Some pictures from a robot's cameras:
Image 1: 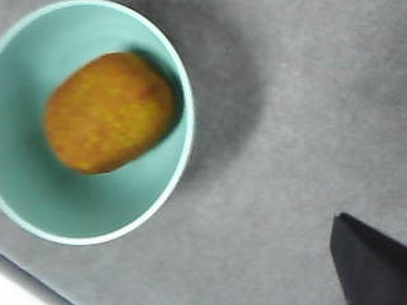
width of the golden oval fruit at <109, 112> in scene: 0.068 metres
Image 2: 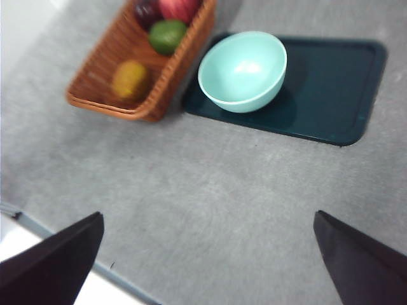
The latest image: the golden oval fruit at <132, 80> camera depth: 0.454 metres
